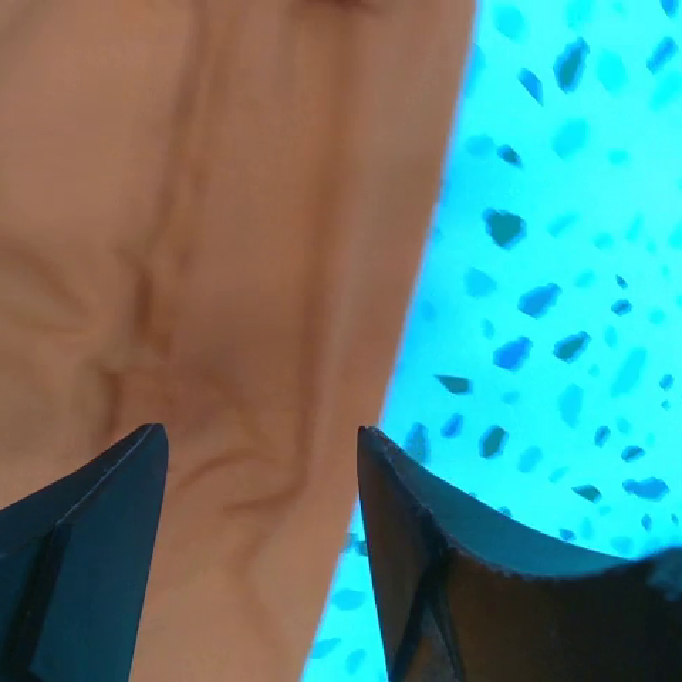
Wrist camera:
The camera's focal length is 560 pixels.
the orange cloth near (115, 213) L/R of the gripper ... left
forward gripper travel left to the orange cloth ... 0.078 metres
